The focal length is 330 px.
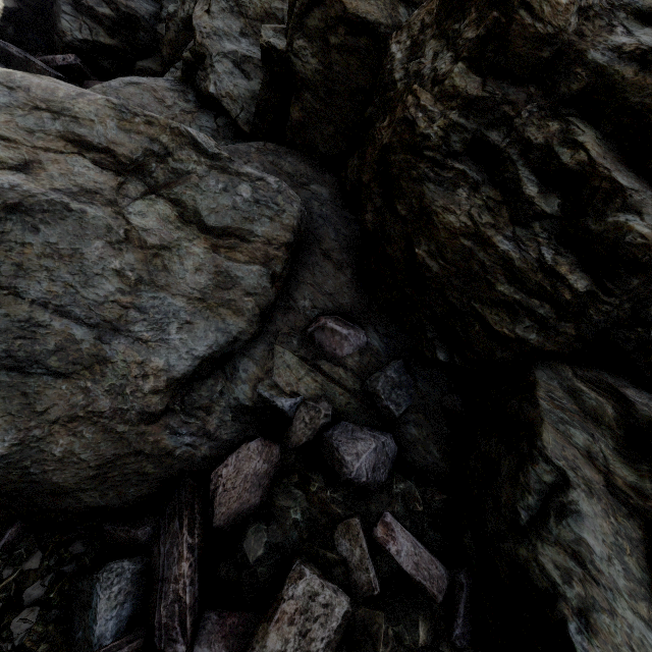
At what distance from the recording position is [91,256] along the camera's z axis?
2775mm

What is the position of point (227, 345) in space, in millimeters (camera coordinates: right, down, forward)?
(-1011, 204, 3352)

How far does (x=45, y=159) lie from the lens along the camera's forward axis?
2.67 metres

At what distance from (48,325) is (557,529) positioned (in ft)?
13.6

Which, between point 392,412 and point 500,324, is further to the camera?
point 392,412

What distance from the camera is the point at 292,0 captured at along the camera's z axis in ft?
15.6

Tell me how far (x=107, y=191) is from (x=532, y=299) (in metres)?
3.80

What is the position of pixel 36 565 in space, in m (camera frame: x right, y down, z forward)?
(-2.40, 1.99, 2.70)

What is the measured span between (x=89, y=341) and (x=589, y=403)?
422 centimetres

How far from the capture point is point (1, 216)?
2498 millimetres

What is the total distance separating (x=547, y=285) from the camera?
107 inches

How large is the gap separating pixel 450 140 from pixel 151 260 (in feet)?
9.58

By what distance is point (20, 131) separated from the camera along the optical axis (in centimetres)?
263

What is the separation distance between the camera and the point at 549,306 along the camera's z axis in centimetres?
273

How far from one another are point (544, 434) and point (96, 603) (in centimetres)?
359

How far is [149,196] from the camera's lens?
3.04 m

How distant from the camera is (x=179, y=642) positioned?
2.22 m

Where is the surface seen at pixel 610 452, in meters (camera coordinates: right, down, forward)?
(2.18, 0.97, 2.49)

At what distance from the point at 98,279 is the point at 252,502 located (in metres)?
2.36

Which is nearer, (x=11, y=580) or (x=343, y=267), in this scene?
(x=11, y=580)

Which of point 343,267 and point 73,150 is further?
point 343,267
